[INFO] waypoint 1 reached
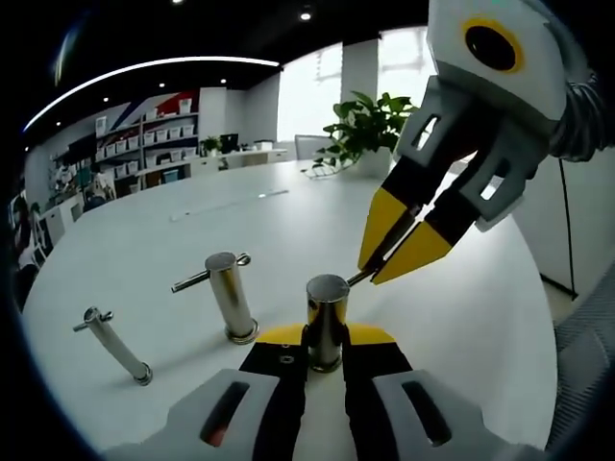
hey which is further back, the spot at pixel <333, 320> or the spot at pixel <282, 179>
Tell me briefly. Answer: My answer is the spot at pixel <282, 179>.
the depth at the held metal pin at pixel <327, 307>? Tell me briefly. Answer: 8.5cm from the camera.
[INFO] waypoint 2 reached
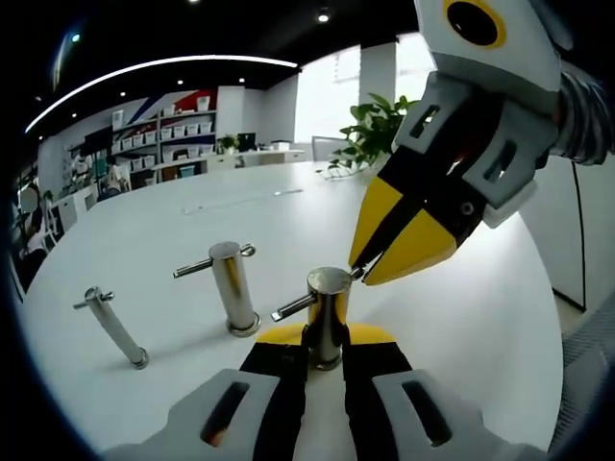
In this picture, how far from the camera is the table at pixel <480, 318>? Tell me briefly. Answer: Approximately 13.1cm.
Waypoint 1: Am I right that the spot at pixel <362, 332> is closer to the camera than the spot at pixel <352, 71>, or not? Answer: Yes
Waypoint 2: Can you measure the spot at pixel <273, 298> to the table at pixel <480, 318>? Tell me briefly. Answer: Just about 18.9cm.
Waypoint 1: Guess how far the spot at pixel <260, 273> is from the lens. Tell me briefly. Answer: That's 19.8cm.
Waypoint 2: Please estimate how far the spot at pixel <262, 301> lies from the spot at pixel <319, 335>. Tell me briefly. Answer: My estimate is 7.7cm.
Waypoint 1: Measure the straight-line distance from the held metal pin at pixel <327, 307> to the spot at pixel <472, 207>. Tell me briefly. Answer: Estimated: 8.2cm.
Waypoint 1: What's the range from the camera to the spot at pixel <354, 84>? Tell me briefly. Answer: 227.2cm.
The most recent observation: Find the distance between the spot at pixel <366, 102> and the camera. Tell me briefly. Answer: 241.0cm, roughly.
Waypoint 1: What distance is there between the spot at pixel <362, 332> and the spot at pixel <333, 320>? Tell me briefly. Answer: They're about 1.7cm apart.
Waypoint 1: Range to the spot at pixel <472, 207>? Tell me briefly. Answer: It's about 7.6cm away.
